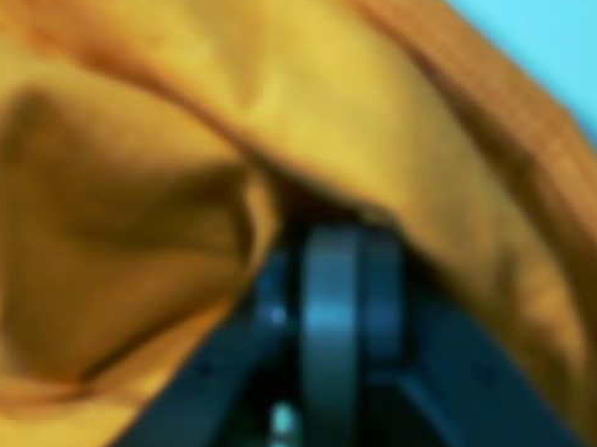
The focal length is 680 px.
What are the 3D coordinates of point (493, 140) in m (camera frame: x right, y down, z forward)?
(0.032, -0.013, 0.110)

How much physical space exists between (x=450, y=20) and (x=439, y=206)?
33mm

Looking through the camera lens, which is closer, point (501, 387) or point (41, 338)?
point (501, 387)

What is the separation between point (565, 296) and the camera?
4.03 inches

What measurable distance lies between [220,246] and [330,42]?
0.038 metres

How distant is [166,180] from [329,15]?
3.8cm

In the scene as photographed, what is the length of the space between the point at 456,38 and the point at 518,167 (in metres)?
0.023

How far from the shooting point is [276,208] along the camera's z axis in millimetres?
112

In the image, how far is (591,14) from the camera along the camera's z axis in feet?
0.381

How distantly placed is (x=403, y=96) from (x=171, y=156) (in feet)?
0.125

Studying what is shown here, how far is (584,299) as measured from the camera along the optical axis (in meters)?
0.105

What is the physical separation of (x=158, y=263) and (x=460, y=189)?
5.2 cm

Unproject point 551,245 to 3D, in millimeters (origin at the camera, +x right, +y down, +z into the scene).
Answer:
(41, 4, 106)

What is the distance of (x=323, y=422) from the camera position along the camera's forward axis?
87mm

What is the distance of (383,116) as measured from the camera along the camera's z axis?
0.348 ft

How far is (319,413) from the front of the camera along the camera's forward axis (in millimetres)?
87

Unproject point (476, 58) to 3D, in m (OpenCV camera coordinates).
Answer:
(0.029, -0.026, 0.113)

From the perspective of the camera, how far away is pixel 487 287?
4.02 inches

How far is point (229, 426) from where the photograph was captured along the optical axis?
7.5cm

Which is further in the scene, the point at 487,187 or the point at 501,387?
the point at 487,187
